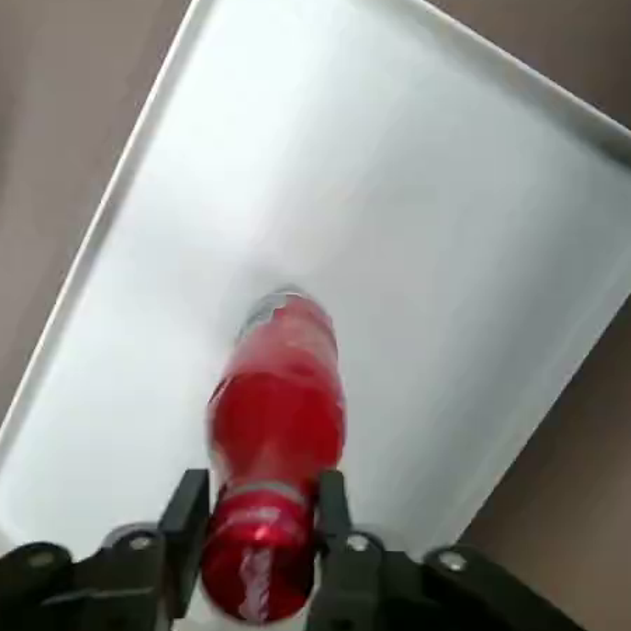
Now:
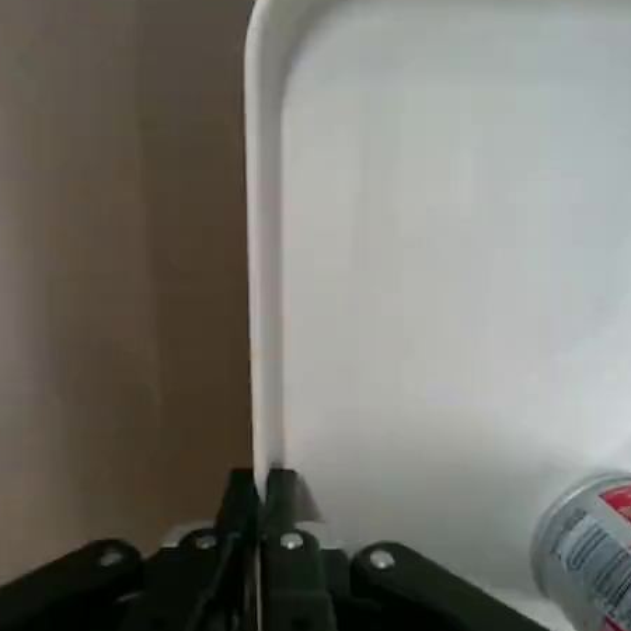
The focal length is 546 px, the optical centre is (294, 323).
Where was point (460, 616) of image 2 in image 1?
on the gripper
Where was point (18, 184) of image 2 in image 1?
[504, 165]
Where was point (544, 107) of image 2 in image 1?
out of view
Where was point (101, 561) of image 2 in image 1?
on the gripper
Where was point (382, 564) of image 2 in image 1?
on the gripper
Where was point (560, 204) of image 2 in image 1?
out of view
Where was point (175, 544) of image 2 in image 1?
on the gripper
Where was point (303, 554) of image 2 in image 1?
on the gripper
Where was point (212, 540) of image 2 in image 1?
on the gripper
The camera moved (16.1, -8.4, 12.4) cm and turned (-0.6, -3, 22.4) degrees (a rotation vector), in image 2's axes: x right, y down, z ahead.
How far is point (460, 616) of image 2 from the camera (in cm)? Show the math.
Match in image 1: it moves with the camera, so can't triangulate
Depth by eye ~ 8.6 cm
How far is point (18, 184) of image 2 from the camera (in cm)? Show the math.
Match in image 1: (504, 165)
Lens distortion: small
With the camera's turn undone = (504, 165) rotated by (0.6, 3, -22.4) degrees = (458, 81)
Shift in x = 458 - 18 = 440 px
Pixels from centre = 458 - 294 = 164 px
Depth = (focal length * move right - pixels from centre * move ahead) / shift = (546 * 16.1 - 164 * 12.4) / 440 = (8790.6 - 2033.6) / 440 = 6757 / 440 = 15.4 cm
